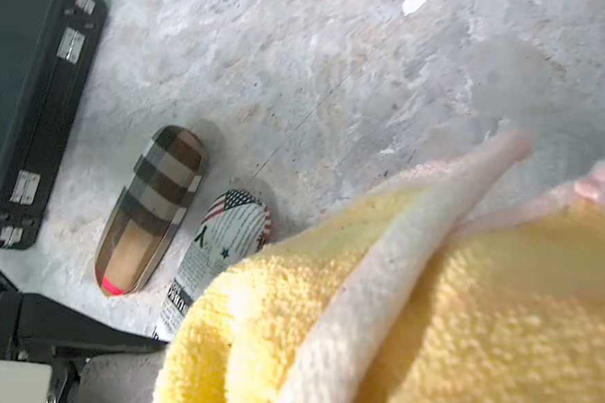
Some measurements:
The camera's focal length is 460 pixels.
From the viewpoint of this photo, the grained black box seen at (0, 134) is 52 cm away.
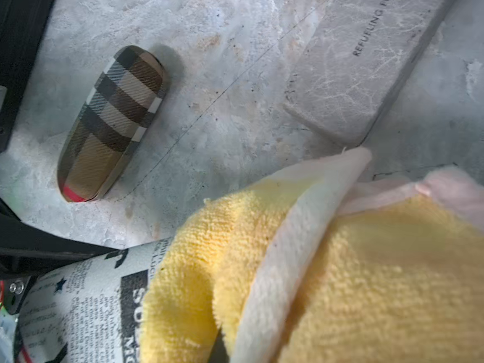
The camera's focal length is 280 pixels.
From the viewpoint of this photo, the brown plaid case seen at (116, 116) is 27 cm away.
